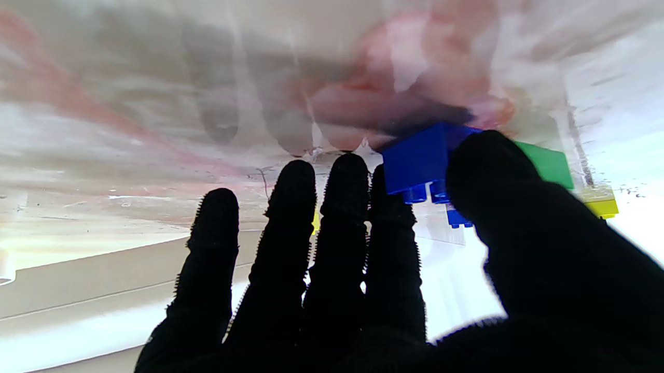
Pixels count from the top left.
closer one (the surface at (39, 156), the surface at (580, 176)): the surface at (39, 156)
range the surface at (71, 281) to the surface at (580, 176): 0.57 m
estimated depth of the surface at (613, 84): 0.08 m
